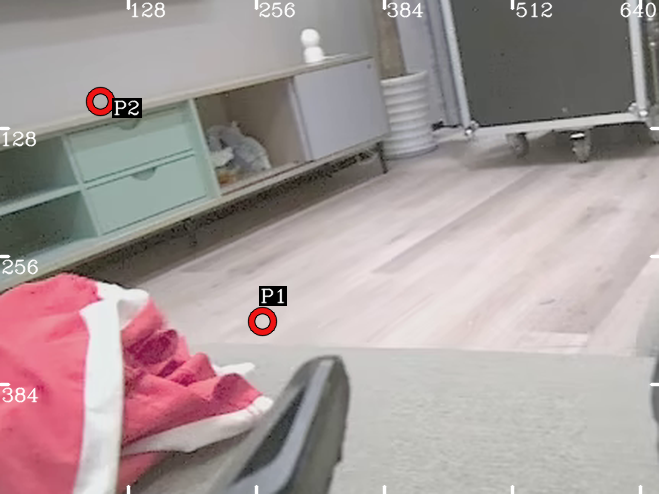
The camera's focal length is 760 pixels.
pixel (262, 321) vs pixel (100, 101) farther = pixel (100, 101)
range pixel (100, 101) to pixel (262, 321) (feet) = 4.1
